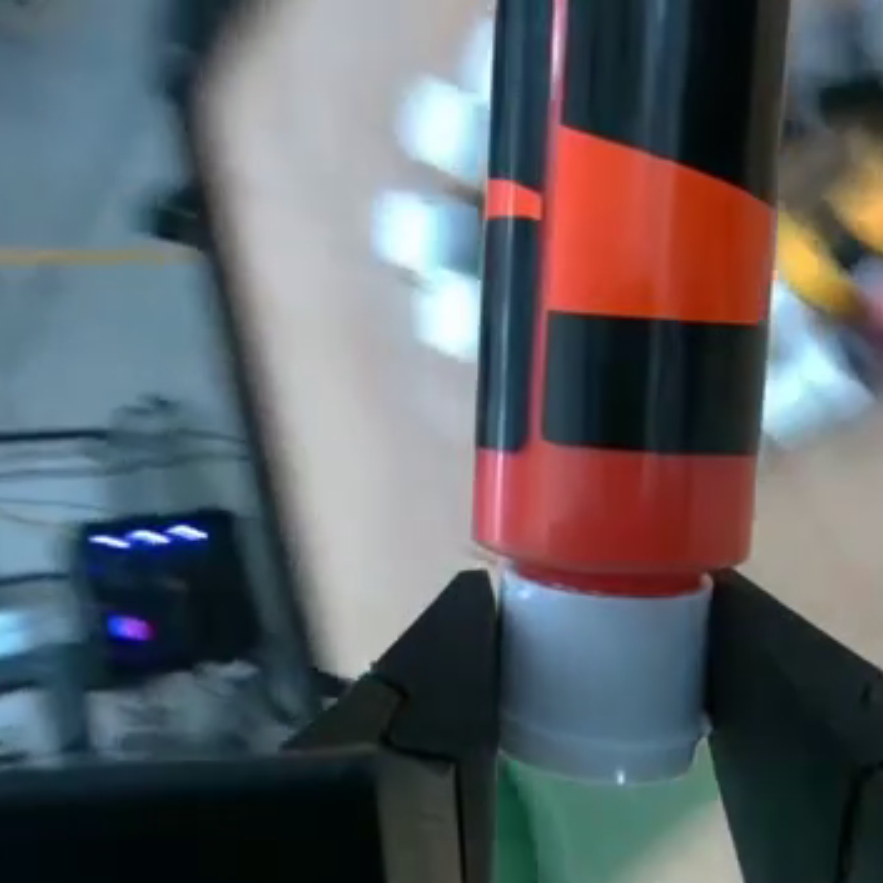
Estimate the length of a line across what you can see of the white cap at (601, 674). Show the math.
Physical size ≈ 2.0 cm
Edges: (598, 780), (605, 595)
Apparent size = √((605 − 598)² + (780 − 595)²) = 185 px
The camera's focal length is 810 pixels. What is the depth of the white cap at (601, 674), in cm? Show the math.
Distance = focal length × physical size ÷ apparent size = 810 × 2.0 ÷ 185 = 8.8 cm
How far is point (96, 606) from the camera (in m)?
2.312
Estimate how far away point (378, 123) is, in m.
0.464
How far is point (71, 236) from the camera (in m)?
3.715
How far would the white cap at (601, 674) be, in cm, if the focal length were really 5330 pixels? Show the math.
Distance = focal length × physical size ÷ apparent size = 5330 × 2.0 ÷ 185 = 57.6 cm
